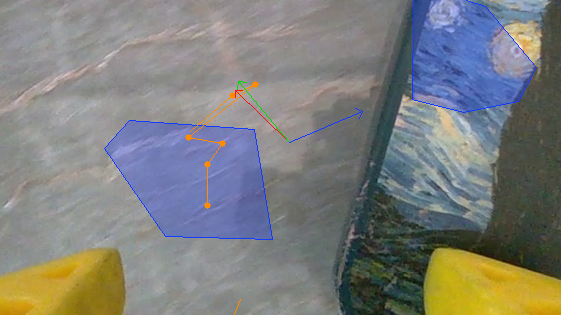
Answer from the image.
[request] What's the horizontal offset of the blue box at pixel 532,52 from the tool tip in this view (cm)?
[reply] Right by 5 centimeters.
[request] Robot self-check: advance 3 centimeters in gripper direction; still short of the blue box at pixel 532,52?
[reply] No.
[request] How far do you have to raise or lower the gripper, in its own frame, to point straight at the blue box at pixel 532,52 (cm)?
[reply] Up by 4 centimeters.
